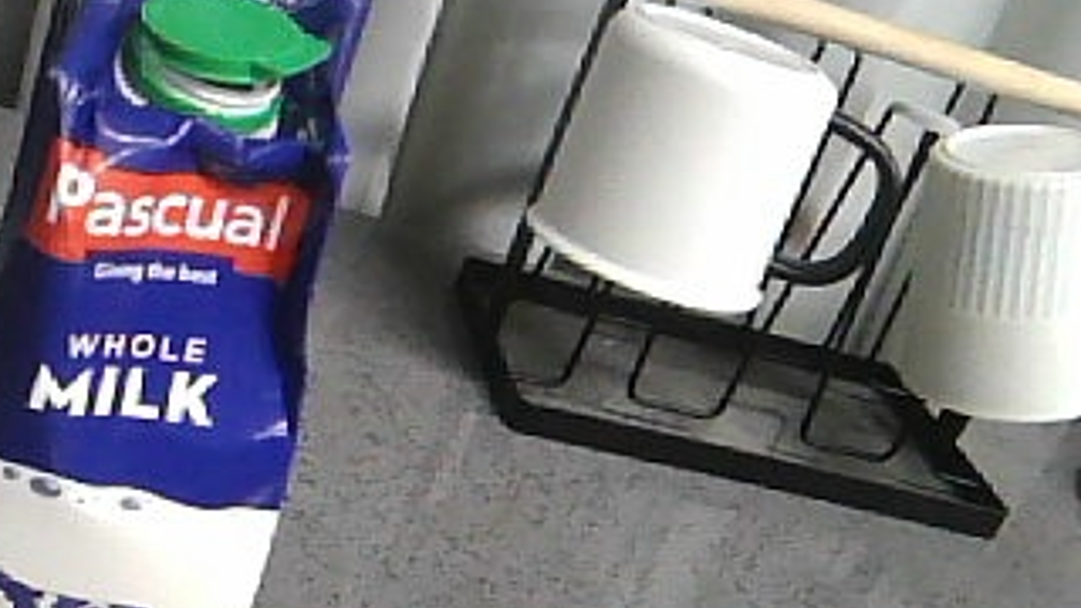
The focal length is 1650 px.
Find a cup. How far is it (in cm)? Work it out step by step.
Location: (1011, 329)
Endpoints: (1026, 420), (1079, 134)
Apparent span = √((1079 − 1026)² + (420 − 134)²) = 291 px
True span ≈ 11.2 cm
Depth = focal length × true span ÷ apparent span = 1650 × 11.2 ÷ 291 = 63.5 cm
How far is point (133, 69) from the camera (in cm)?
30.0
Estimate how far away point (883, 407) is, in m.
0.787
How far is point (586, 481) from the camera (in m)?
0.631
